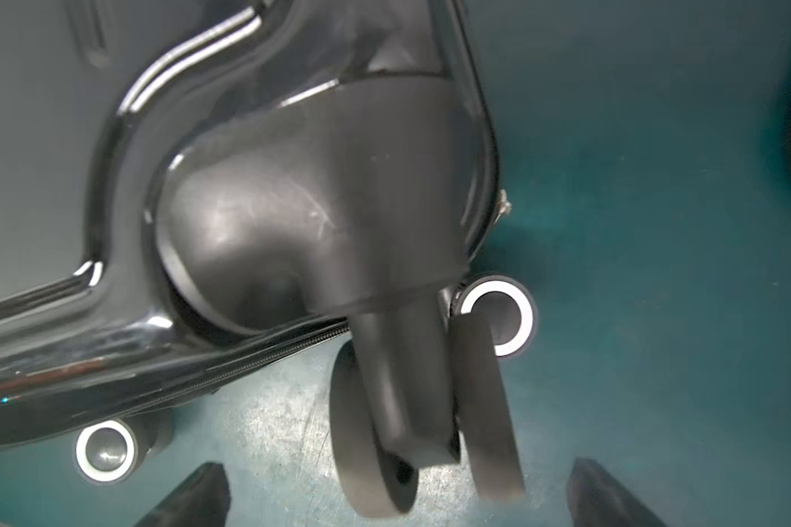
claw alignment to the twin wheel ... right: 1.1 centimetres and up: 1.2 centimetres
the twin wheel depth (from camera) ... 9.7 centimetres
